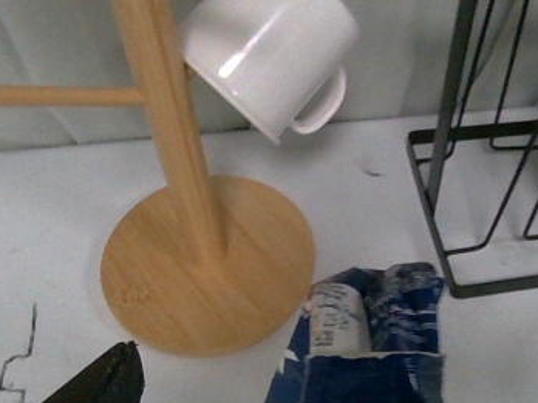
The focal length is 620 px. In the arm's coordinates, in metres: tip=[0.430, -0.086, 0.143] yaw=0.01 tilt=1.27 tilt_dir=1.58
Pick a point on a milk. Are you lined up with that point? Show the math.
Milk: at (356, 366)
Going straight down, the gripper lands at: (371, 389)
Error right in the image ≈ -0.002 m
Error up in the image ≈ 0.005 m
Image right, in the arm's axes = (cos(yaw), sin(yaw)) = (cos(0.01), sin(0.01)) = (1.000, 0.010)
Image up, in the arm's axes = (-sin(yaw), cos(yaw)) = (-0.010, 1.000)
Move = error right × image right + error up × image up = -0.002 × (1.000, 0.010) + 0.005 × (-0.010, 1.000) = (-0.002, 0.005) m
Goal = tip + move = (0.430, -0.086) + (-0.002, 0.005) = (0.428, -0.081) m
Length of the move = √((-0.002)² + 0.005²) = 0.005 m
Lined up (within 0.02 m)? 0.005 < 0.02, so yes
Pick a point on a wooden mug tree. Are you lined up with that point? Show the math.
Wooden mug tree: at (173, 135)
Going straight down, the gripper lands at: (371, 389)
Error right in the image ≈ -0.075 m
Error up in the image ≈ 0.160 m
Image right, in the arm's axes = (cos(yaw), sin(yaw)) = (cos(0.01), sin(0.01)) = (1.000, 0.010)
Image up, in the arm's axes = (-sin(yaw), cos(yaw)) = (-0.010, 1.000)
Move = error right × image right + error up × image up = -0.075 × (1.000, 0.010) + 0.160 × (-0.010, 1.000) = (-0.077, 0.159) m
Goal = tip + move = (0.430, -0.086) + (-0.077, 0.159) = (0.353, 0.073) m
Length of the move = √((-0.077)² + 0.159²) = 0.177 m
Lined up (within 0.02 m)? 0.177 ≥ 0.02, so no
